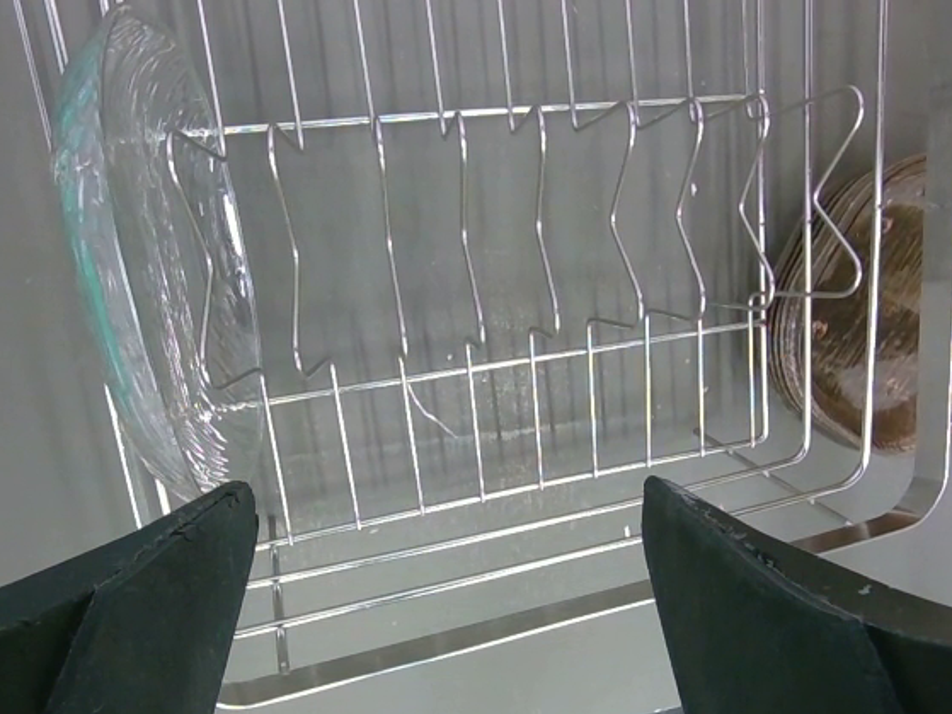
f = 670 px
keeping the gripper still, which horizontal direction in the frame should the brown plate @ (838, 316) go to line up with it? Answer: Left.
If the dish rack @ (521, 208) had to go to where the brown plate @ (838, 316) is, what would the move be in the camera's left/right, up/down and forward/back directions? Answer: 16.6 cm right, 4.8 cm down, 2.1 cm forward.
